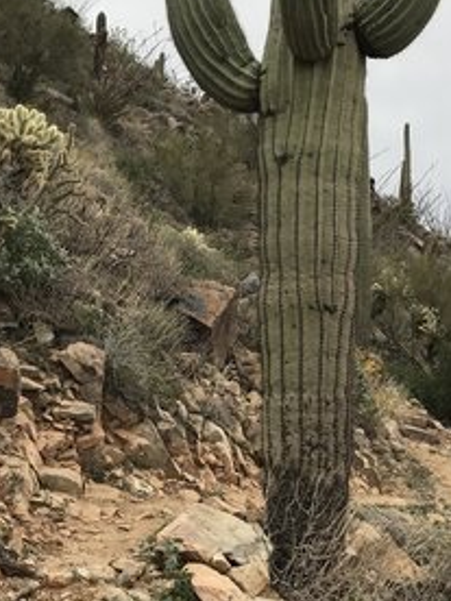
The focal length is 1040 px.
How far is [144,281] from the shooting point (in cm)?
803

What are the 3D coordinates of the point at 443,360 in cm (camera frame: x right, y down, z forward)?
(273, 74, 1336)

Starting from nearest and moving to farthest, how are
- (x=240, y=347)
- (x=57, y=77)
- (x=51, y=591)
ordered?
(x=51, y=591) < (x=240, y=347) < (x=57, y=77)

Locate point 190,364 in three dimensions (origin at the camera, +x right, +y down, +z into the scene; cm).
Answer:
(-27, 48, 793)

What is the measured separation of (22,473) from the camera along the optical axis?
5231 millimetres

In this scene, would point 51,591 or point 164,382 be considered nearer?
point 51,591

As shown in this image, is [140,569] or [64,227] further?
[64,227]

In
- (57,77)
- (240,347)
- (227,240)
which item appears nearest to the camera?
(240,347)

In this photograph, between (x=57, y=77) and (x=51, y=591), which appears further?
(x=57, y=77)

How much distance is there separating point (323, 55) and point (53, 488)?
280 cm

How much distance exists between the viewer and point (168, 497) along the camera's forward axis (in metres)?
6.12

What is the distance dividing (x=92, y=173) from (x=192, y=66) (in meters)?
5.10

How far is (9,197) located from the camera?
7474 millimetres

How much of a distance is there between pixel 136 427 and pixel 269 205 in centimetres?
177

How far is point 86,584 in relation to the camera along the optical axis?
447cm

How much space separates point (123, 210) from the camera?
381 inches

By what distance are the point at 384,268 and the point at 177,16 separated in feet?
29.1

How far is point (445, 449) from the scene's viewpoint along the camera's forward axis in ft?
35.7

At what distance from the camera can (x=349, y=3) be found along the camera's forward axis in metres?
6.02

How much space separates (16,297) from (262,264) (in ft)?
5.63

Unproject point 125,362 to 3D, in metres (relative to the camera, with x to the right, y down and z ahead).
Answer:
(-0.65, 0.40, 6.76)

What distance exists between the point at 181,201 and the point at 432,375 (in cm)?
443

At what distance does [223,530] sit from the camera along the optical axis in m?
5.09
